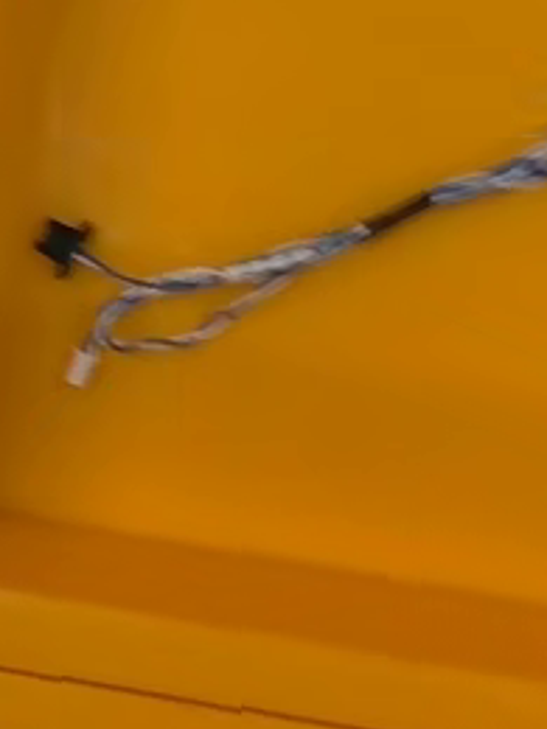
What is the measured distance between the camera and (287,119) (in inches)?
10.87

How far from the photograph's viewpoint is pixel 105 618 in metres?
0.21

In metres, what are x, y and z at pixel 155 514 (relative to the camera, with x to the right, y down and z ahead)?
(-0.029, 0.038, 0.275)

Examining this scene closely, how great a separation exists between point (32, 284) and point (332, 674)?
4.93 inches

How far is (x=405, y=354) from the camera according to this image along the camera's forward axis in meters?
0.27

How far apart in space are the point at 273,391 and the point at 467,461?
5.1cm

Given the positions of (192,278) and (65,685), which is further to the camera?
(192,278)

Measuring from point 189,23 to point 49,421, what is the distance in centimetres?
10.2

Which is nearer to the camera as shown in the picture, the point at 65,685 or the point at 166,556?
the point at 65,685

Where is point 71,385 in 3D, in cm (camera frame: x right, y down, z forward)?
(-4.9, 0.6, 27.7)

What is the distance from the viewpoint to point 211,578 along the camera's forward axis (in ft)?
0.81

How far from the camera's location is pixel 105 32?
10.98 inches

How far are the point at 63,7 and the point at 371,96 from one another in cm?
7.7

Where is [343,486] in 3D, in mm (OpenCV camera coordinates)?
(17, 31, 274)

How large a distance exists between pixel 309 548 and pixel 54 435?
0.07 meters

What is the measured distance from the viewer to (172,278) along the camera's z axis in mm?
274

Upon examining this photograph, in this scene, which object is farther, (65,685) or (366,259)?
(366,259)

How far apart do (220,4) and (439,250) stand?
79 millimetres

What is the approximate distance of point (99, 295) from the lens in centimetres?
27.7

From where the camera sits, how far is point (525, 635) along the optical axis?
245 millimetres

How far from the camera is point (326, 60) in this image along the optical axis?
27.6cm
